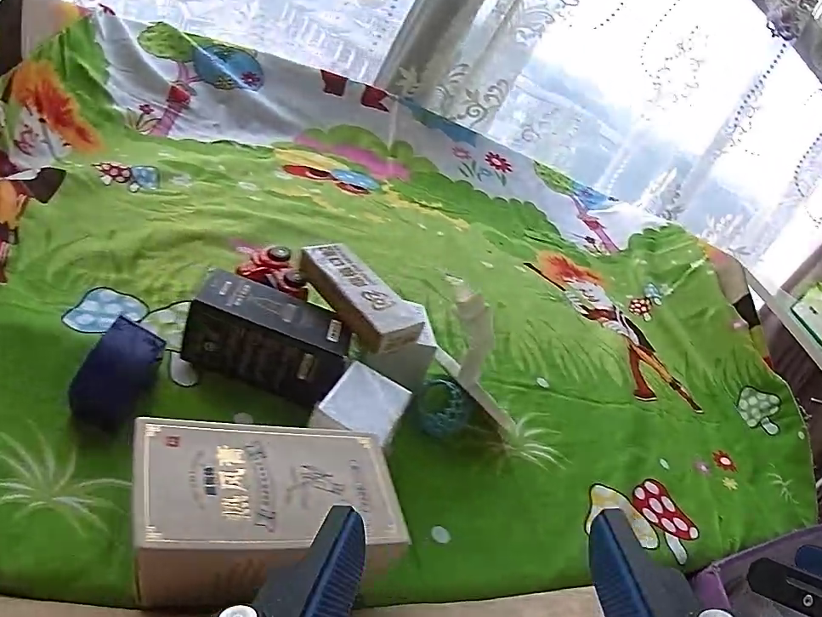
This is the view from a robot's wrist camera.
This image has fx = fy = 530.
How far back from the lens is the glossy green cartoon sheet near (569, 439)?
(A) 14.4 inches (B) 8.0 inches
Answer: A
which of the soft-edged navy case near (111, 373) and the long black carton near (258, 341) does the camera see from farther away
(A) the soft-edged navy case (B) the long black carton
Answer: B
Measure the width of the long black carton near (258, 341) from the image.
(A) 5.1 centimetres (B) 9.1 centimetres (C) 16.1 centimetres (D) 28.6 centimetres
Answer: A
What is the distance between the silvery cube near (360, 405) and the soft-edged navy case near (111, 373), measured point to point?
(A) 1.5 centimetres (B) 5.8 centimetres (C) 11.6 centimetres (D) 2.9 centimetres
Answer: C
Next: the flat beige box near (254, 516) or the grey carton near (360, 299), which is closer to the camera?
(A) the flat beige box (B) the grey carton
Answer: A
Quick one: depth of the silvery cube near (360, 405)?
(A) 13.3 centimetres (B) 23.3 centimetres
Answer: B
